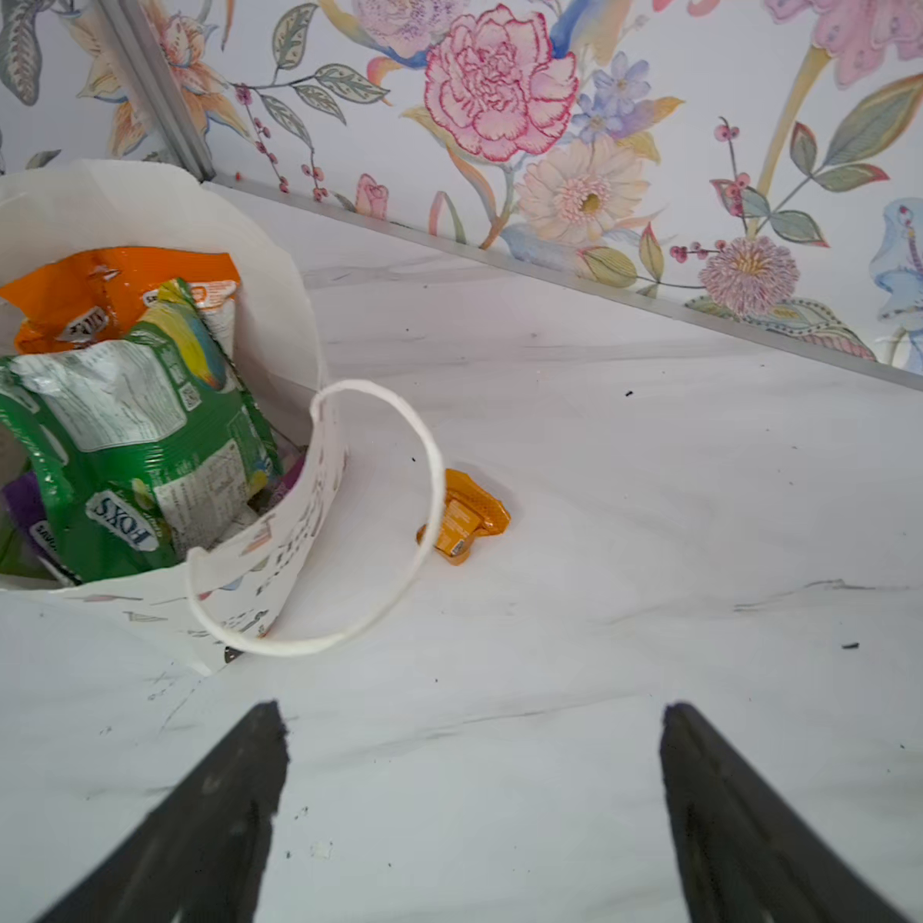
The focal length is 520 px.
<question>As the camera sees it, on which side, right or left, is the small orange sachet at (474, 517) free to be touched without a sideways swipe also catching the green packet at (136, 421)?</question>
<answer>Right.</answer>
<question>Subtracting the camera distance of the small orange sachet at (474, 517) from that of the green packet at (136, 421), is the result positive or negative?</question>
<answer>Negative.</answer>
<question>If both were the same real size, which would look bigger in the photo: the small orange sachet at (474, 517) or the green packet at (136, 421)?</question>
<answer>The green packet.</answer>
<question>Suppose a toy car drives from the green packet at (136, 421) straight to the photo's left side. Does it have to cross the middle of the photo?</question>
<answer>No.</answer>
